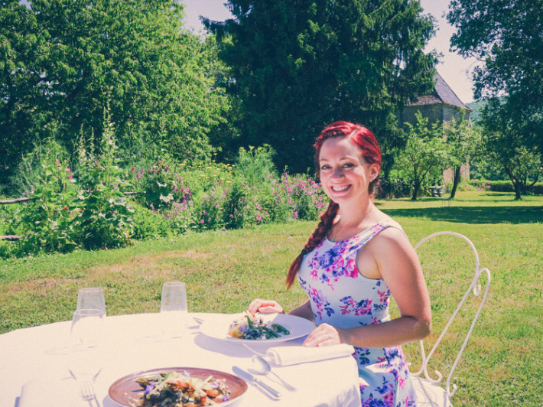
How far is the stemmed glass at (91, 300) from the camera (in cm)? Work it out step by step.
Opposite edges: (77, 300), (104, 300)
Actual span parallel to the image plane ~ 10.4 cm
Span in the image = 104 - 77 = 27 px
Focal length ~ 460 px
Depth = focal length * actual span / span in the image = 460 * 10.4 / 27 = 177.2 cm
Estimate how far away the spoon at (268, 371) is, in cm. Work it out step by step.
Opposite edges: (249, 367), (296, 389)
Actual span parallel to the image plane ~ 16.9 cm
Span in the image = sqrt((296 - 249)**2 + (389 - 367)**2) = 52 px
Depth = focal length * actual span / span in the image = 460 * 16.9 / 52 = 149.5 cm
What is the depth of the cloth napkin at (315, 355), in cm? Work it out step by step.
Opposite edges: (265, 358), (353, 347)
Actual span parallel to the image plane ~ 30.9 cm
Span in the image = sqrt((353 - 265)**2 + (358 - 347)**2) = 89 px
Depth = focal length * actual span / span in the image = 460 * 30.9 / 89 = 159.7 cm
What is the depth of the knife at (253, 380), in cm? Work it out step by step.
Opposite edges: (232, 367), (281, 397)
Actual span parallel to the image plane ~ 18.2 cm
Span in the image = sqrt((281 - 232)**2 + (397 - 367)**2) = 57 px
Depth = focal length * actual span / span in the image = 460 * 18.2 / 57 = 146.9 cm
